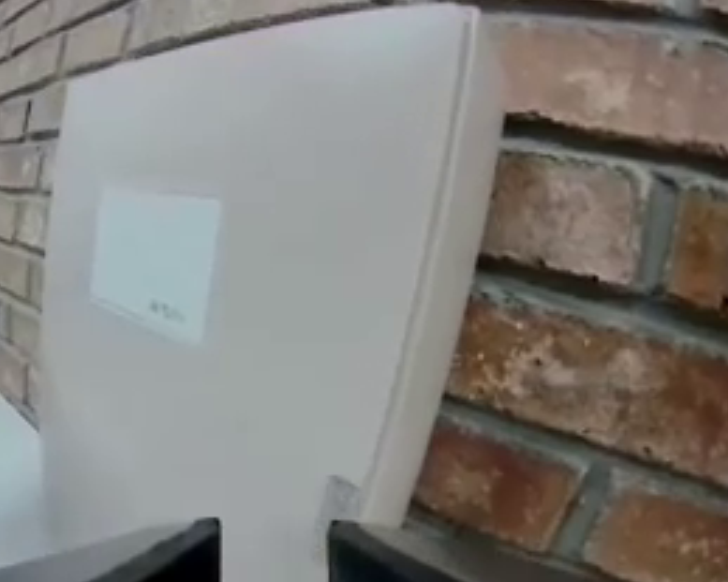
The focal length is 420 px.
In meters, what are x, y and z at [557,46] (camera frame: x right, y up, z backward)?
(0.088, 0.106, -0.173)

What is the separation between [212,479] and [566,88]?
8.62 inches

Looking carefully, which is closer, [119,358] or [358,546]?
[358,546]

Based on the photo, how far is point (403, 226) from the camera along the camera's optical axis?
0.394ft

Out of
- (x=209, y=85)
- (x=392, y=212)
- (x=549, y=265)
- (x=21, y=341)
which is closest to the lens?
(x=392, y=212)

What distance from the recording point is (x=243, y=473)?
0.14 metres

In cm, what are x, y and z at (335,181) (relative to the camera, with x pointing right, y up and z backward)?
(-0.8, 3.4, -12.9)

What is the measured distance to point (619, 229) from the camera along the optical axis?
166mm

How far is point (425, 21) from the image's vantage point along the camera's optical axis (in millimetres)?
117

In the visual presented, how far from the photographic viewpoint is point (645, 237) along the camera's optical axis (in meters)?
0.16

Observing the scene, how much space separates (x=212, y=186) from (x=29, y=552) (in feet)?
0.97

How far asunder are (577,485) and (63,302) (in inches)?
11.02

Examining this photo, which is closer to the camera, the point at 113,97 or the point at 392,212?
the point at 392,212

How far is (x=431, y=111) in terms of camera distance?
0.12 meters

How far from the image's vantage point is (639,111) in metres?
0.16

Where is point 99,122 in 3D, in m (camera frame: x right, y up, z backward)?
(-0.135, 0.092, -0.189)

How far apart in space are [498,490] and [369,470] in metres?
0.09

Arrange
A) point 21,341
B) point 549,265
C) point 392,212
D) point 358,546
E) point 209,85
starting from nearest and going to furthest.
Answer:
point 358,546 < point 392,212 < point 209,85 < point 549,265 < point 21,341

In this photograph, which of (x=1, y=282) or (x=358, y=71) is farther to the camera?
(x=1, y=282)

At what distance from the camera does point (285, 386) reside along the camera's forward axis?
0.14 metres

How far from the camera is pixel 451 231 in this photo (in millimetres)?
127

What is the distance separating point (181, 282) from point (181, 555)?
0.11 meters

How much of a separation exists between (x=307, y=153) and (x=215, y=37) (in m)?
0.19
